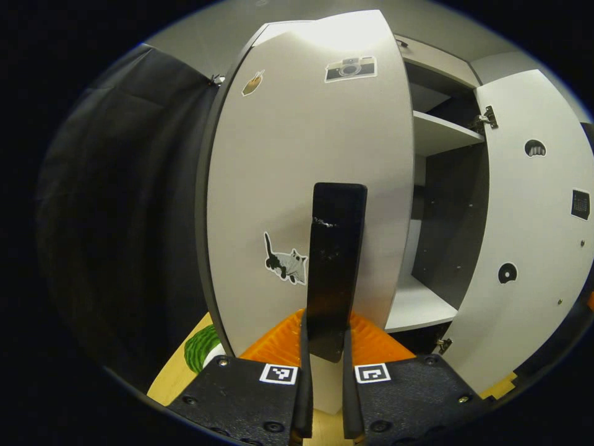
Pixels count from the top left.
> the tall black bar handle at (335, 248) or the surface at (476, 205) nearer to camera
I'd say the tall black bar handle at (335, 248).
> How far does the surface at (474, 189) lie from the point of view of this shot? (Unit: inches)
I'd estimate 11.1 in.
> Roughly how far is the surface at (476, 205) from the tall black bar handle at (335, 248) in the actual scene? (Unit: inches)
About 15.2 in, straight-line.
